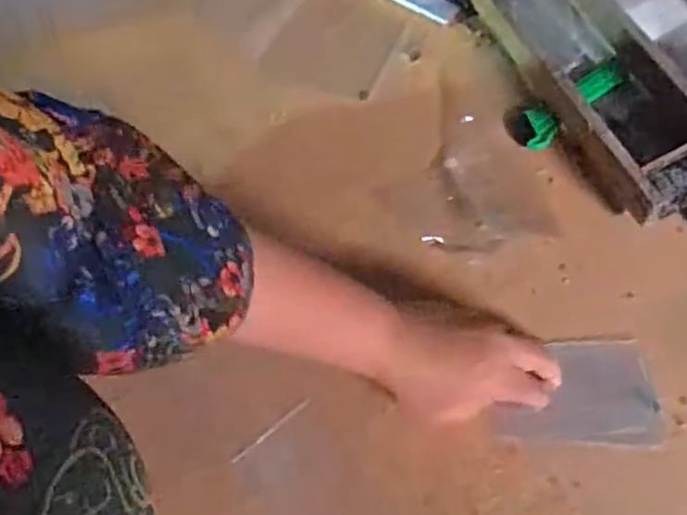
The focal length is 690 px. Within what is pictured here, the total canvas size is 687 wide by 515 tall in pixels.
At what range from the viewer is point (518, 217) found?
54.6 centimetres

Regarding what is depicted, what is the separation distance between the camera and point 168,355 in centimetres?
39.0

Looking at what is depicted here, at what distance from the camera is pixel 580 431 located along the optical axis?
472 millimetres

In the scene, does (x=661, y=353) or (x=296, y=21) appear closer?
(x=661, y=353)

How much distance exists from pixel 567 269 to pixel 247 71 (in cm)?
32.9

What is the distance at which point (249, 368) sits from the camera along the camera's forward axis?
1.565 ft

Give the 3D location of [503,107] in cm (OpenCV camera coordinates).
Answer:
(14.0, -13.2, 59.7)

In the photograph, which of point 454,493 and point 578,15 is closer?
point 454,493

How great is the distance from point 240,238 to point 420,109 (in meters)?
0.273

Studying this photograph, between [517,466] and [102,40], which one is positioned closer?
[517,466]

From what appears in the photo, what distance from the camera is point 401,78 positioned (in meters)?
0.608

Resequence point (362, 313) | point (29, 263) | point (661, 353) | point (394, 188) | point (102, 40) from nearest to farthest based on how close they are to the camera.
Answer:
1. point (29, 263)
2. point (362, 313)
3. point (661, 353)
4. point (394, 188)
5. point (102, 40)

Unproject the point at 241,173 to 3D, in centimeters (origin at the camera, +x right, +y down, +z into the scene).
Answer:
(-8.6, -7.2, 58.2)

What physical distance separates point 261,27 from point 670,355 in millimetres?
449

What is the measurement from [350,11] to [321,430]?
392mm

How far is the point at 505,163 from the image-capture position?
57.0 cm

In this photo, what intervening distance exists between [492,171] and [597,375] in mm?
182

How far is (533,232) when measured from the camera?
541mm

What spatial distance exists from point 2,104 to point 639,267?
449 millimetres

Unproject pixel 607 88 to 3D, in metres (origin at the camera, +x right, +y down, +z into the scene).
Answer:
(0.232, -0.149, 0.595)

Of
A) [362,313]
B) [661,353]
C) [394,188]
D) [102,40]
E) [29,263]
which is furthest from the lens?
[102,40]

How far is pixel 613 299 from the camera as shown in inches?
20.37

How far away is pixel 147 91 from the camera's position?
0.610 metres
